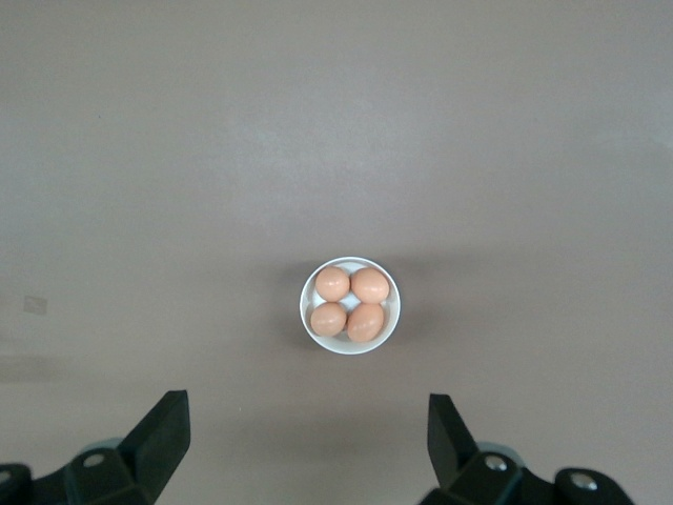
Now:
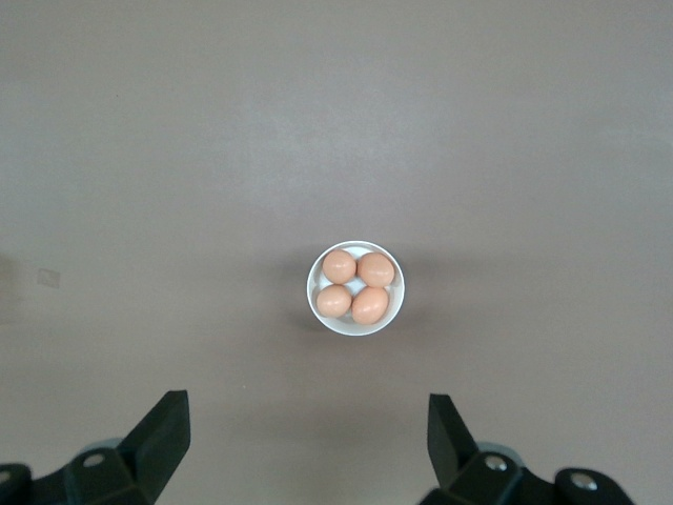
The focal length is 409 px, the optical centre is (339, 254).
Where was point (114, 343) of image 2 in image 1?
[105, 369]
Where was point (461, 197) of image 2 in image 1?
[454, 207]
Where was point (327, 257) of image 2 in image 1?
[319, 274]
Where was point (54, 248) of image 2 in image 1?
[40, 275]
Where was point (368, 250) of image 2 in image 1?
[362, 266]
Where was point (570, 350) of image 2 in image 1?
[572, 359]
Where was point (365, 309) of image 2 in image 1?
[361, 326]
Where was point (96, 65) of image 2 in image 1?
[76, 86]
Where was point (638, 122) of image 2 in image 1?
[632, 124]
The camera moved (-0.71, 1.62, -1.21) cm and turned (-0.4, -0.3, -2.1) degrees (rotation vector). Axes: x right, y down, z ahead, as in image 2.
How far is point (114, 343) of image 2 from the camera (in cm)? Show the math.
In image 1: (105, 369)
Lens distortion: small
Without the rotation = (105, 369) rotated by (0.4, 0.3, 2.1) degrees = (104, 357)
Parallax in y = 357 - 343 = 14 px
Pixels from centre = 357 - 254 = 103 px
Depth = (focal length * move down - pixels from centre * move ahead) / parallax = (409 * 1.62 - 103 * (-1.21)) / 14 = (662.58 - (-124.63)) / 14 = 787.21 / 14 = 56.2 cm
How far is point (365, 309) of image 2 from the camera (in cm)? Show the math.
In image 1: (361, 326)
Lens distortion: small
Without the rotation = (361, 326) rotated by (0.4, 0.3, 2.1) degrees = (361, 324)
Parallax in y = 324 - 309 = 15 px
Pixels from centre = 324 - 254 = 70 px
Depth = (focal length * move down - pixels from centre * move ahead) / parallax = (409 * 1.62 - 70 * (-1.21)) / 15 = (662.58 - (-84.7)) / 15 = 747.28 / 15 = 49.8 cm
